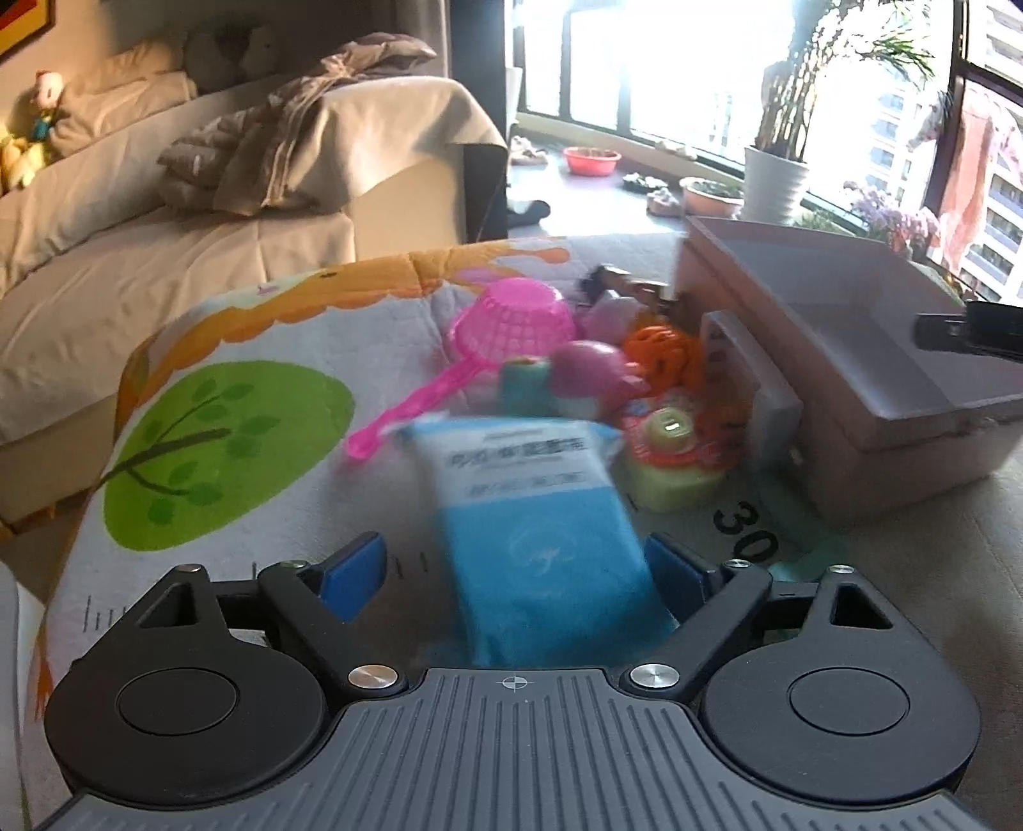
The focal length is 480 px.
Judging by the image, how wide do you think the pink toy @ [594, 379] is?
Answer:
roughly 4.0 cm
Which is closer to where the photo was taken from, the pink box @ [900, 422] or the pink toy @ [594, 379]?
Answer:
the pink box
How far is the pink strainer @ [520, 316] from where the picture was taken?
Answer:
roughly 26.1 cm
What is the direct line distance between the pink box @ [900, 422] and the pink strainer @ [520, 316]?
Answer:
roughly 19.8 cm
